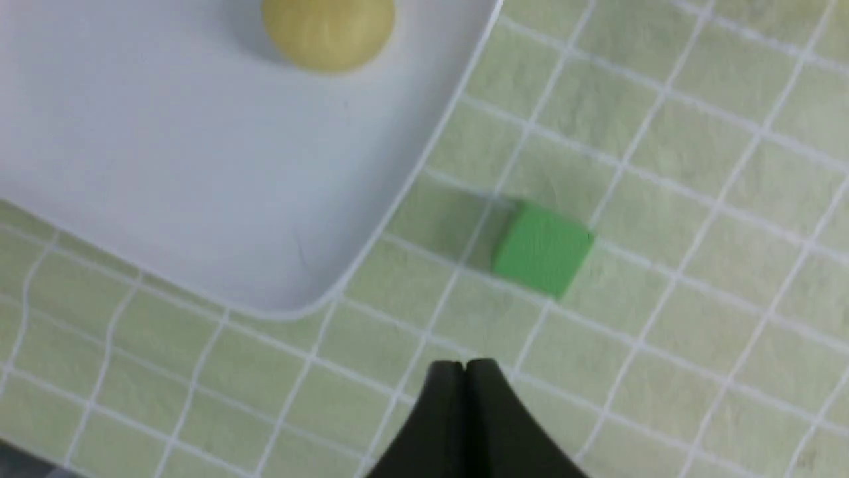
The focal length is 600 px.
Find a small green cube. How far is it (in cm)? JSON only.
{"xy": [546, 243], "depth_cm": 26.2}
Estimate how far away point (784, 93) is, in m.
0.279
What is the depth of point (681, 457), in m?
0.307
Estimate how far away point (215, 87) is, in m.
0.293
